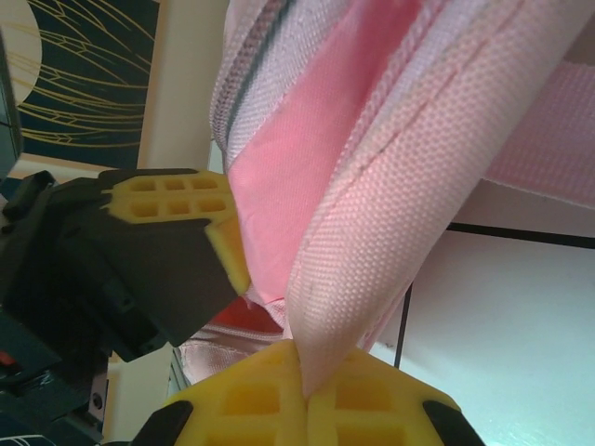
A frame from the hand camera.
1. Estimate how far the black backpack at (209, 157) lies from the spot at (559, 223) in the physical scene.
I can't find the black backpack in this picture.
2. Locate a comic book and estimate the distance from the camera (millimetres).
I don't see any comic book in this image.
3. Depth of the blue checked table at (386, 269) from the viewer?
The camera can't see the blue checked table from here.
